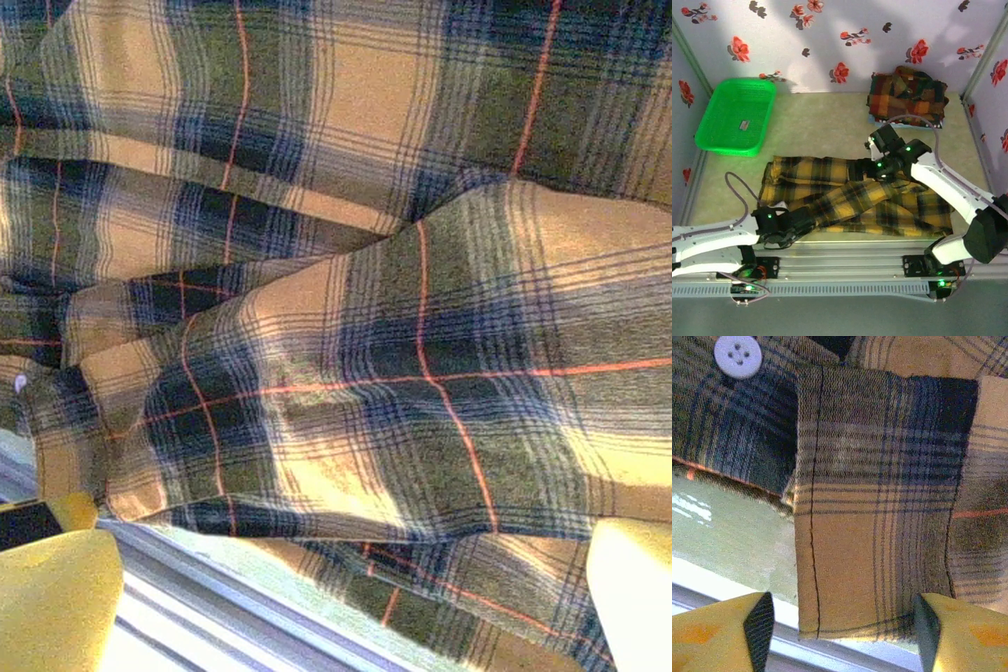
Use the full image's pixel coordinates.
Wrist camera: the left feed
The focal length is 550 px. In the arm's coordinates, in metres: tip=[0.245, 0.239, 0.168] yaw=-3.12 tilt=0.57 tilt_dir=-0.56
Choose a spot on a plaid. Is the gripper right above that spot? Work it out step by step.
Plaid: pixel (452, 349)
Spot straight below the gripper: (502, 400)
Error right in the picture ≈ -0.018 m
Error up in the picture ≈ 0.017 m
Picture right, in the arm's axes = (cos(yaw), sin(yaw)) = (cos(-3.12), sin(-3.12)) = (-1.000, -0.022)
Picture up, in the arm's axes = (-sin(yaw), cos(yaw)) = (0.022, -1.000)
Move = error right * picture right + error up * picture up = -0.018 * (-1.000, -0.022) + 0.017 * (0.022, -1.000) = (0.018, -0.017) m
Goal = tip + move = (0.245, 0.239) + (0.018, -0.017) = (0.263, 0.222) m
Distance to move = sqrt(0.018^2 + (-0.017)^2) = 0.025 m
Lined up (within 0.02 m)? 0.025 >= 0.02, so no
